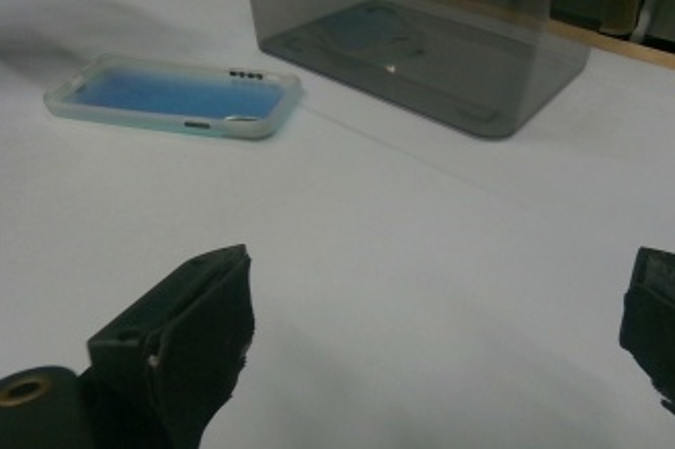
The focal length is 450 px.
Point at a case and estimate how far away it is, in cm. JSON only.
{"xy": [179, 97], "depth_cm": 29.6}
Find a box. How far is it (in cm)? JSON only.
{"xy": [460, 58], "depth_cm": 25.0}
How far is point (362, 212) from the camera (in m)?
0.225
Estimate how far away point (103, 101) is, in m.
0.289
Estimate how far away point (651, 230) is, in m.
0.224
